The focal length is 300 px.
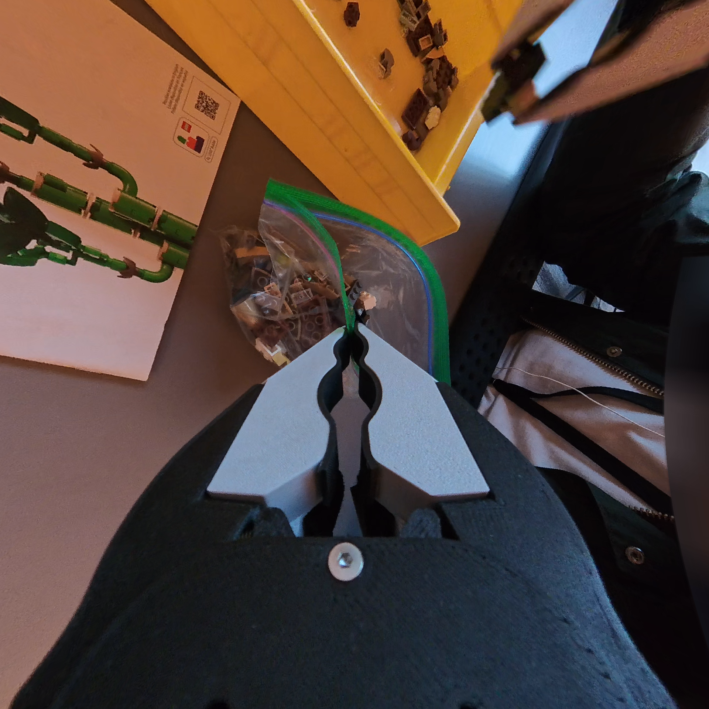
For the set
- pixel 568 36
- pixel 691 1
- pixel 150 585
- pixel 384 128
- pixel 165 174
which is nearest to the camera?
pixel 150 585

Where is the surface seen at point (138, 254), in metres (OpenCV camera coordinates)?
(-0.133, -0.061, 0.182)

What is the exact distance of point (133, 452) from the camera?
19.8 centimetres

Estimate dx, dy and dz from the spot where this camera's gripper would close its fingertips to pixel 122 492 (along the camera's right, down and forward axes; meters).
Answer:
(-0.154, 0.106, 0.045)

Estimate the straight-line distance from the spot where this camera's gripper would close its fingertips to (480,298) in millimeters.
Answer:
254

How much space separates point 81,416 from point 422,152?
1.090ft

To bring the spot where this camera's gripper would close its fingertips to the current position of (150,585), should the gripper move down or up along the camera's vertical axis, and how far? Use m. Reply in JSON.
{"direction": "down", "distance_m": 0.054}

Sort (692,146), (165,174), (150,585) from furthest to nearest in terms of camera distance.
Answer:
(692,146)
(165,174)
(150,585)

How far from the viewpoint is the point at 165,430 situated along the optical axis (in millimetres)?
206

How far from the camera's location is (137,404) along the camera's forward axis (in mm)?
194

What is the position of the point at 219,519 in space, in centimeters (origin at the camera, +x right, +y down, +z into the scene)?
(-2.7, 3.3, 6.0)

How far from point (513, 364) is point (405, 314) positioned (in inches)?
12.04

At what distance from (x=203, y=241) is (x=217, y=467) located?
0.592ft

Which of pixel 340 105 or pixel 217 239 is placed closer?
pixel 340 105

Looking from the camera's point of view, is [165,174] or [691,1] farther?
[165,174]

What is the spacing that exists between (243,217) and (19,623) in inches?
11.40

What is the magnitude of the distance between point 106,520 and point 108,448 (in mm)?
50

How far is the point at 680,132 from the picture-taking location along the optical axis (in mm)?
256

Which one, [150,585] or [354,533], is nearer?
[150,585]

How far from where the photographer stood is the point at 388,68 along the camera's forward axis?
0.805 feet

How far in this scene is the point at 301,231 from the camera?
137 millimetres

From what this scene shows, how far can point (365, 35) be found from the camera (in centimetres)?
23.7

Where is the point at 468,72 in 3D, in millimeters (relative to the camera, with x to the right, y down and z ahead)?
(109, -271, 286)

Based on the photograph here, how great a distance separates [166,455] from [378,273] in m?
0.193

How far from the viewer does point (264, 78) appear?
17.0cm

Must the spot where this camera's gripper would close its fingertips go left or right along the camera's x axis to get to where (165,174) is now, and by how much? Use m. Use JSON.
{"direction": "left", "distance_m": 0.116}

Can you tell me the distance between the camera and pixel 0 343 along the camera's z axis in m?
0.156
